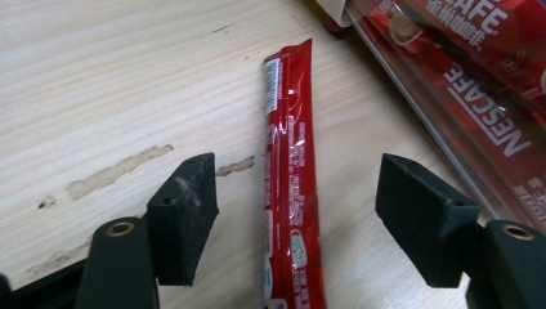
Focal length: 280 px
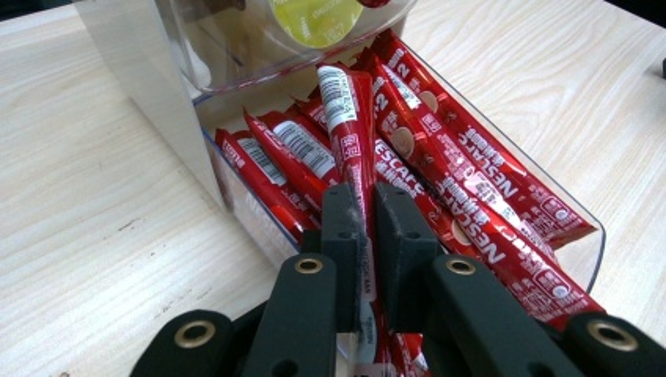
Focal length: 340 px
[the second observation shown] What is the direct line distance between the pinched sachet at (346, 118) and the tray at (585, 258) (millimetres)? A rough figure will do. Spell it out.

one hundred thirty-three millimetres

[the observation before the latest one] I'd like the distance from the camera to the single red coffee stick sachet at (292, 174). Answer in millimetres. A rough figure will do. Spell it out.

one hundred twelve millimetres

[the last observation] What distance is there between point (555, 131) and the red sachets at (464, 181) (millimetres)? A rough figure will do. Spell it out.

one hundred ninety-five millimetres

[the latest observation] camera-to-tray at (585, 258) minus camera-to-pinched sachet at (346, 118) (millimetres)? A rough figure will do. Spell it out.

forty-six millimetres

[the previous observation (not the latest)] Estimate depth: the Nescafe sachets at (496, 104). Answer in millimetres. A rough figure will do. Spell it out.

one hundred one millimetres

